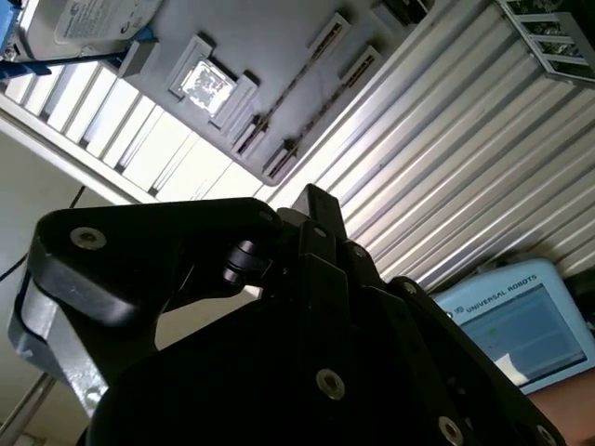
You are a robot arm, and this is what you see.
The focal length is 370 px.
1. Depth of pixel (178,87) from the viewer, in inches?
Maybe 12 inches.
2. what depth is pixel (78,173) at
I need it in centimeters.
37 centimeters, roughly.
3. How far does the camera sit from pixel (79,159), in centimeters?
The camera is 37 centimeters from pixel (79,159).
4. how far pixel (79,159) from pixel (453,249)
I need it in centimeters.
Roughly 41 centimeters.
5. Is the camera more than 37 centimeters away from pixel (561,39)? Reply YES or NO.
NO
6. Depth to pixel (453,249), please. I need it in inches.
Approximately 16 inches.
